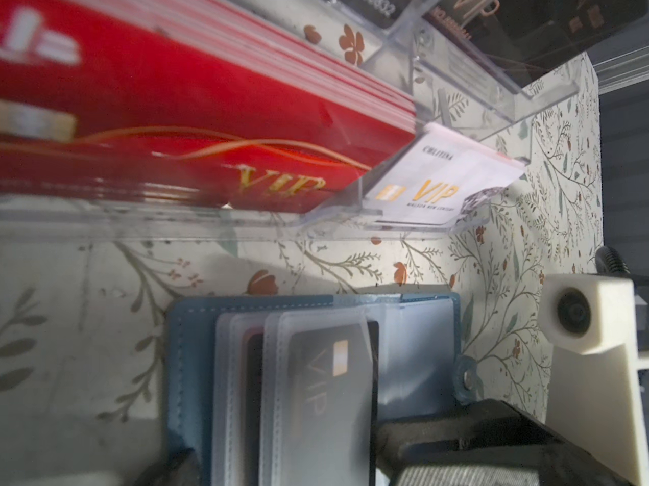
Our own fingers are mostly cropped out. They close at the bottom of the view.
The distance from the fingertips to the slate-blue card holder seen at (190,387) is 2.1 in.
